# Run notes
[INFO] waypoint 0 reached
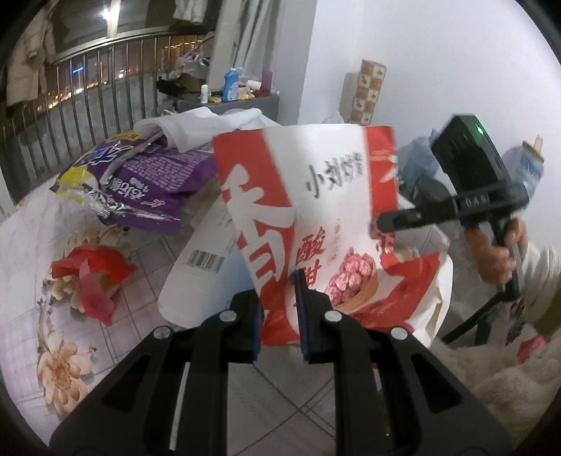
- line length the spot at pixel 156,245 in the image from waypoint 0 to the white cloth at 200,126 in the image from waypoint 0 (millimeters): 124
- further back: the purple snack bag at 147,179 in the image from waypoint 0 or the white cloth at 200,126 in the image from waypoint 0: white cloth
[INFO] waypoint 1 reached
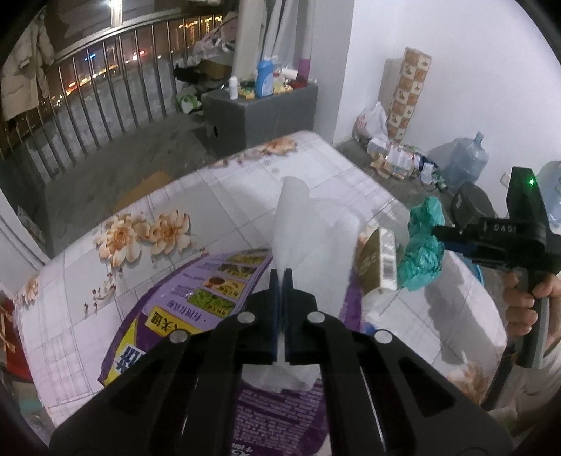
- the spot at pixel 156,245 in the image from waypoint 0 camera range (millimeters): 194
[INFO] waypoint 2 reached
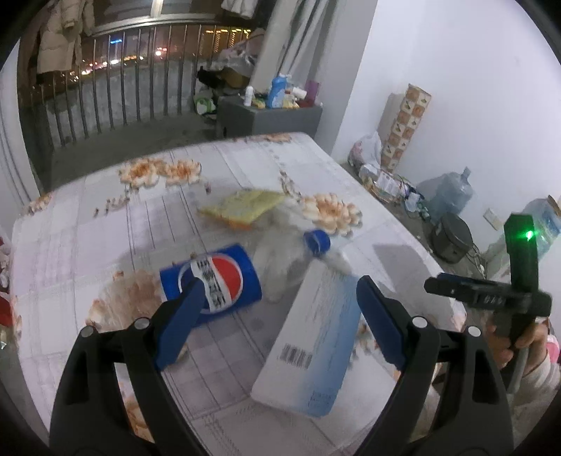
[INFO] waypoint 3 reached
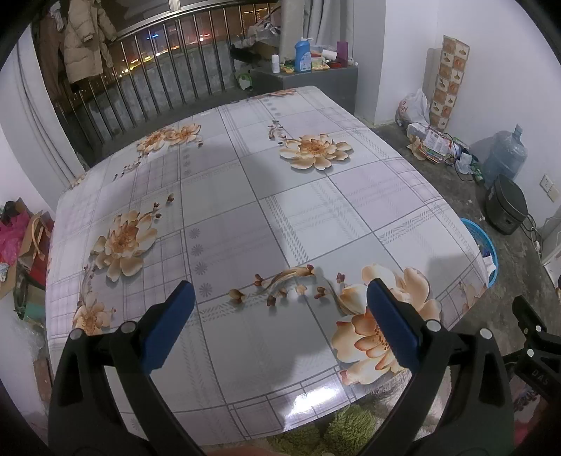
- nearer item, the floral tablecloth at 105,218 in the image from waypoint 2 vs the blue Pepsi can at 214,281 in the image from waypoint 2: blue Pepsi can
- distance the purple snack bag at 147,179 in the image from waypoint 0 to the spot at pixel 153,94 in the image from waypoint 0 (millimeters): 2427
